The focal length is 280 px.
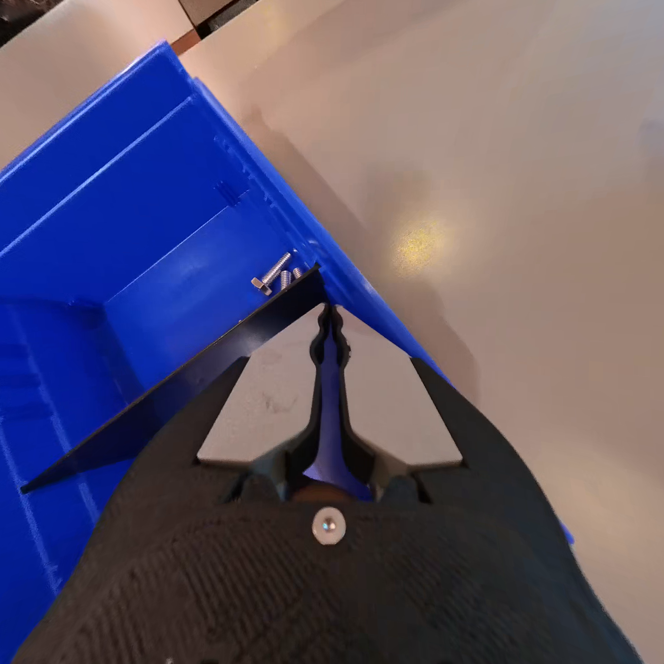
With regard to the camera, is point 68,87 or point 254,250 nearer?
point 254,250

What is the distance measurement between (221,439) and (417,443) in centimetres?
4.8

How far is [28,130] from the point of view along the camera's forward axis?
1.001 ft

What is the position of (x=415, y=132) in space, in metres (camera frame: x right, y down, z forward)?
(0.067, -0.161, 0.225)

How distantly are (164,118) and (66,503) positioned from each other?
0.776ft

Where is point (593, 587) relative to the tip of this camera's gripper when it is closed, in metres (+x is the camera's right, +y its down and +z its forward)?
(0.152, 0.163, 0.009)

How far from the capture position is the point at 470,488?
0.194 feet

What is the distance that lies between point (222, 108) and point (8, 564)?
24.4 cm

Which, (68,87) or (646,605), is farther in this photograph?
(68,87)

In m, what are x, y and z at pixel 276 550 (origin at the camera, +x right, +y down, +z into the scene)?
(-0.009, 0.037, 0.047)

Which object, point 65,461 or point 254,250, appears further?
point 254,250

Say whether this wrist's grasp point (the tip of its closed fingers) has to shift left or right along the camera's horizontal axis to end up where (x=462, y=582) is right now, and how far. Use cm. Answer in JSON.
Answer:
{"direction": "right", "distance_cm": 2.1}

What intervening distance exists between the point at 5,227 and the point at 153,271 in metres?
0.09

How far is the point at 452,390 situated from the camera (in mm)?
83

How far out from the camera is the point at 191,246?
243mm

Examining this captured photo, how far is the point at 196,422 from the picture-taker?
7.3 centimetres

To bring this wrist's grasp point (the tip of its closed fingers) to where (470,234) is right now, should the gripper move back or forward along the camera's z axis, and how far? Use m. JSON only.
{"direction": "forward", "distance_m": 0.052}

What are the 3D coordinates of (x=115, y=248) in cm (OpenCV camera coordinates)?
(-16.9, -6.6, 21.8)

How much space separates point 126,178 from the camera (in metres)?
0.19

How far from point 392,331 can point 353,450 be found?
0.06 metres

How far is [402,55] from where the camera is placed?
9.33 inches

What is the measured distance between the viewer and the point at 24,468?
0.16m

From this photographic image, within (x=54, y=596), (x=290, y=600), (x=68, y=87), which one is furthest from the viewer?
(x=68, y=87)

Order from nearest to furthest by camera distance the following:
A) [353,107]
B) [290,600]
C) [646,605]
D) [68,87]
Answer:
[290,600] < [646,605] < [353,107] < [68,87]

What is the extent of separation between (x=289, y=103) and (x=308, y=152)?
5.5 cm

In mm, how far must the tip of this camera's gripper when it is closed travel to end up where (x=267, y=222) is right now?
119

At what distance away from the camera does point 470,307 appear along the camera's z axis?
19.8 centimetres
